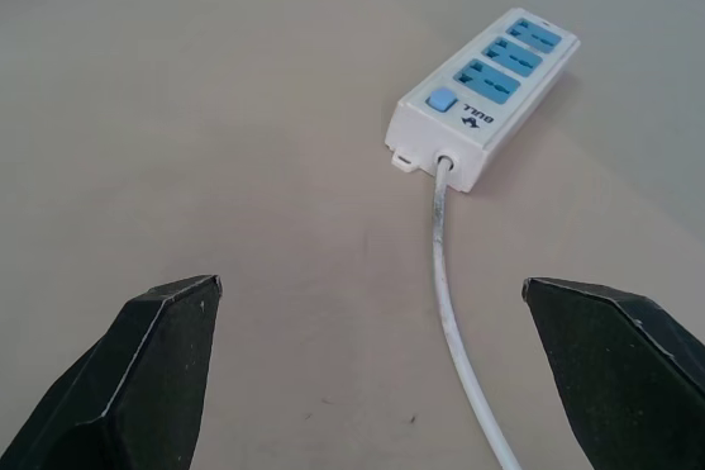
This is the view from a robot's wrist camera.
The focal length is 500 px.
| the power strip at x=460, y=115 span across (inches) | 2.3 |
| the power strip at x=460, y=115 range from camera (inches) | 10.7 |
